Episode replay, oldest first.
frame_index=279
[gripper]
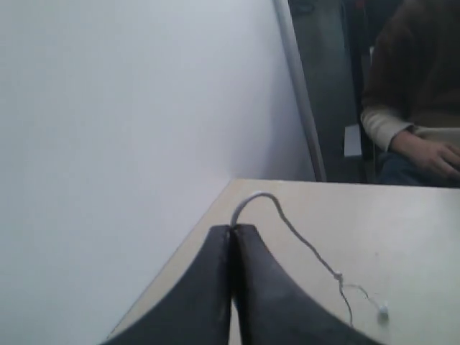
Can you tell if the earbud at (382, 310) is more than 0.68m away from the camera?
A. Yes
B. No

B

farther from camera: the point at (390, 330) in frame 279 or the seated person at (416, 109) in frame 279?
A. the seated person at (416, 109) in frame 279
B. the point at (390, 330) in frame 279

A

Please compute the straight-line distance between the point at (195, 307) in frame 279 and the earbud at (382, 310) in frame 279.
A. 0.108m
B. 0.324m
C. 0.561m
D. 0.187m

C

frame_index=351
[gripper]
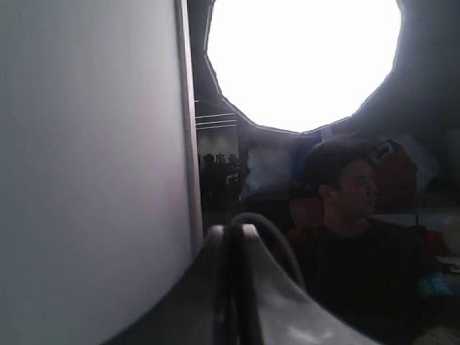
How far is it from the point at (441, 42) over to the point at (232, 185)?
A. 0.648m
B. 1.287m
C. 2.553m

C

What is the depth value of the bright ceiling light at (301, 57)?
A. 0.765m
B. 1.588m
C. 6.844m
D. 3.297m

B

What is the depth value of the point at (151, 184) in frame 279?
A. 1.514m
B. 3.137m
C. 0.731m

C

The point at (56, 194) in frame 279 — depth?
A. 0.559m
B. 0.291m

A

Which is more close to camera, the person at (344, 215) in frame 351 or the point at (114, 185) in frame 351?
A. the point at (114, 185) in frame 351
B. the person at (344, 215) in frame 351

A

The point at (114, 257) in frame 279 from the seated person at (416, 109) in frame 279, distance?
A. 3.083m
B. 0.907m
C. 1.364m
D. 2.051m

B

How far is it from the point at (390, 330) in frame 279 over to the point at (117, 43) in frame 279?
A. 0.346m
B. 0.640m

B

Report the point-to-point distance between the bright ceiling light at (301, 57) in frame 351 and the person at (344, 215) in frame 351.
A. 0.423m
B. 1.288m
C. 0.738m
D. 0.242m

C

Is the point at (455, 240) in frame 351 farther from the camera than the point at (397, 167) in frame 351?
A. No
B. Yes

A

